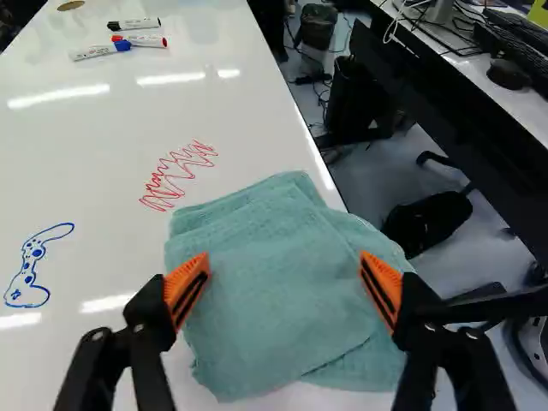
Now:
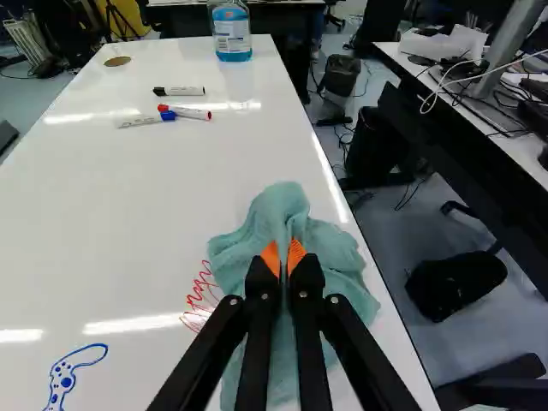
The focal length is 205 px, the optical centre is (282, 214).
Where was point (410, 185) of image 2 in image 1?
[388, 140]
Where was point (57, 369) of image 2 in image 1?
[29, 245]
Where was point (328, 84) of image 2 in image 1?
[304, 36]
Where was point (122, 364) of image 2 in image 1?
[88, 235]
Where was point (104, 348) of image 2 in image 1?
[71, 226]
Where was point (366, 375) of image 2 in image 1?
on the gripper
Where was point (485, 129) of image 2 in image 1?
[439, 49]
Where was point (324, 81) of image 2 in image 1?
[300, 34]
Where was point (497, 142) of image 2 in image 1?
[449, 60]
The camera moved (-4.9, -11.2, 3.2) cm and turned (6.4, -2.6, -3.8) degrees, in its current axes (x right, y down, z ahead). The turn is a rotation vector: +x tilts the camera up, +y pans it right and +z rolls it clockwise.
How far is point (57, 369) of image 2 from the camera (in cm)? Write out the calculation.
In image 1: (29, 245)
Lens distortion: too large to triangulate
Depth by eye ≈ 18.7 cm
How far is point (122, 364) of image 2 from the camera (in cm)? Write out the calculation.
In image 1: (88, 235)
Lens distortion: small
Without the rotation = (88, 235) rotated by (-6.4, 2.6, 3.8) degrees = (101, 245)
Disparity in y = 245 − 364 = -119 px
Pixels from centre = 245 − 214 = 31 px
Depth = (focal length × move down − pixels from centre × move ahead) ÷ disparity = (205 × (-11.2) − 31 × 3.2) ÷ (-119) = (-2296 − 99.2) ÷ (-119) = -2395.2 ÷ (-119) = 20.1 cm
